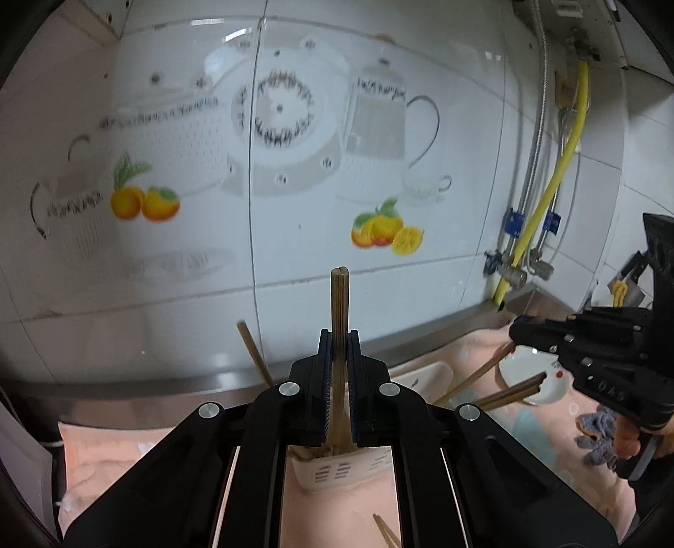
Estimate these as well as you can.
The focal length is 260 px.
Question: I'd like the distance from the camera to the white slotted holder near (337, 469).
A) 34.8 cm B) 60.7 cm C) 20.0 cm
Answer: C)

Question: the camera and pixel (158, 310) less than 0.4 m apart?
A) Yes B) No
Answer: A)

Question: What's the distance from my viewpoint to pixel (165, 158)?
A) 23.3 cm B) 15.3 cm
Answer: B)

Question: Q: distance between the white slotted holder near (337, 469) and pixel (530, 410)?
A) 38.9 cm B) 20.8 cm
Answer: A)

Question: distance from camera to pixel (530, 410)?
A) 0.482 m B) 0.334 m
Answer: B)

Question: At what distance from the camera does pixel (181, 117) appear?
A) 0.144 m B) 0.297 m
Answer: A)

